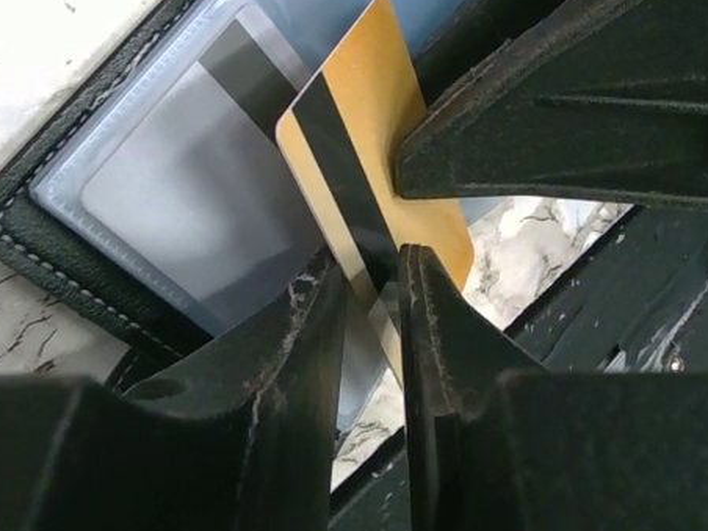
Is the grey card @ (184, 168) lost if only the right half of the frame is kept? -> yes
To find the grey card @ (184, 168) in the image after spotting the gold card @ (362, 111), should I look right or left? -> left
